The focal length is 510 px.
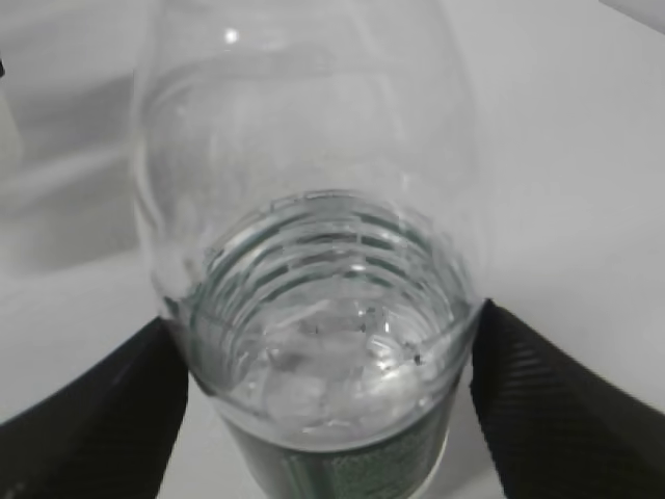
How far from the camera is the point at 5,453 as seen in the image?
0.067 metres

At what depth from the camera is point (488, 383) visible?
0.109 metres

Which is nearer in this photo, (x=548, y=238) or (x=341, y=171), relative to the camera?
(x=548, y=238)

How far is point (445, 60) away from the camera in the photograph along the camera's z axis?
1.047 feet

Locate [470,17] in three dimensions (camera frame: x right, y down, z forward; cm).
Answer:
(9.3, -14.7, 35.4)

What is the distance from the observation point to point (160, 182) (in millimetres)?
258

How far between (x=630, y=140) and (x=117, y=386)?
0.266m

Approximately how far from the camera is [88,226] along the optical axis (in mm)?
240

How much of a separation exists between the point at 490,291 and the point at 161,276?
0.137 meters

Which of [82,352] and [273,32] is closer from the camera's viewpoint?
[82,352]

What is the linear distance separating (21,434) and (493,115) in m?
0.263

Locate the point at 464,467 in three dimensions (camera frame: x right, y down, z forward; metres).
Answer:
(0.041, 0.074, 0.161)

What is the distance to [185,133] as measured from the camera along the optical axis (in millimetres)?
285

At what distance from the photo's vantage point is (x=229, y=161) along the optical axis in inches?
10.63

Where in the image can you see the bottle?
(321, 322)

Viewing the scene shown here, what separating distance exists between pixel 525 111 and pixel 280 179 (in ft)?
0.458

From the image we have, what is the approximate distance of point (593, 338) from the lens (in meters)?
0.188

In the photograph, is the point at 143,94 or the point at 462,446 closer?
the point at 462,446
